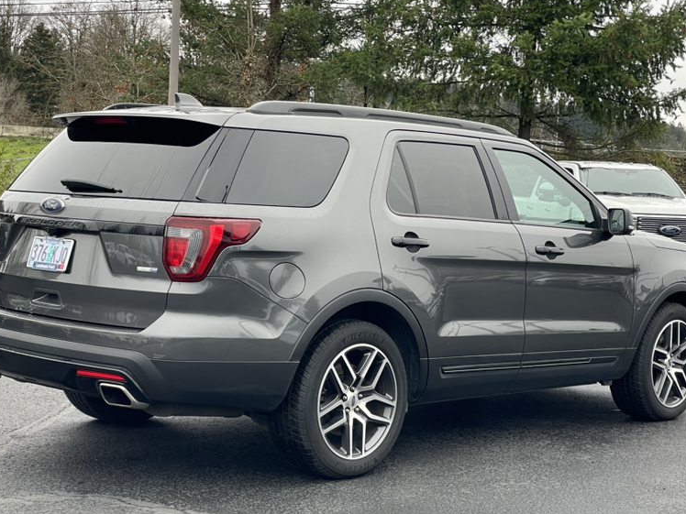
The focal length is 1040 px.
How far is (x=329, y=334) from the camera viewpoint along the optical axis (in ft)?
16.5

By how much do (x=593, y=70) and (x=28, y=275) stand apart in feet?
63.9

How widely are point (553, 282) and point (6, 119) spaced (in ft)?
222

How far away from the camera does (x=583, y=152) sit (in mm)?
26152

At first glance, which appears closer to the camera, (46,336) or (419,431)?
(46,336)

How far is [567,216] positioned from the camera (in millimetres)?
6374

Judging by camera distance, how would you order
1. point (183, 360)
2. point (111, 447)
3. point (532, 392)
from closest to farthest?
point (183, 360), point (111, 447), point (532, 392)

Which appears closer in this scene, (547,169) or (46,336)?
(46,336)

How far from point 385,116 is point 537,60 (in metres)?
17.6

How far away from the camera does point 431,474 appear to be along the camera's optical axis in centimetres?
541

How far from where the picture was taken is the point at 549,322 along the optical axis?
607 cm

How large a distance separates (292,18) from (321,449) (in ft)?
85.1

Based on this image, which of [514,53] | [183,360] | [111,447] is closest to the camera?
[183,360]

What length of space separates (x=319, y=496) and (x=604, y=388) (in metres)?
3.91

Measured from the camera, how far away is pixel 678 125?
25.3 m

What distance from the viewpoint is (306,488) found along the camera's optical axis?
5.05 meters

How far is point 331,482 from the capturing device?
5.18 m

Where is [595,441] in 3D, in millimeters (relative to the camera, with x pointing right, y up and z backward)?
(1534, -1119, -6287)

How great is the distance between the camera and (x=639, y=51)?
2267 cm

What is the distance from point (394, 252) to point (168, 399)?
139 centimetres

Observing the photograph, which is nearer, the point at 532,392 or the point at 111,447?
the point at 111,447

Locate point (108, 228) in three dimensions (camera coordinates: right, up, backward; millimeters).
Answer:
(-1074, 130, -4757)

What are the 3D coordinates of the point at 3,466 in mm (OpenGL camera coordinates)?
(-1725, -1066, -5245)
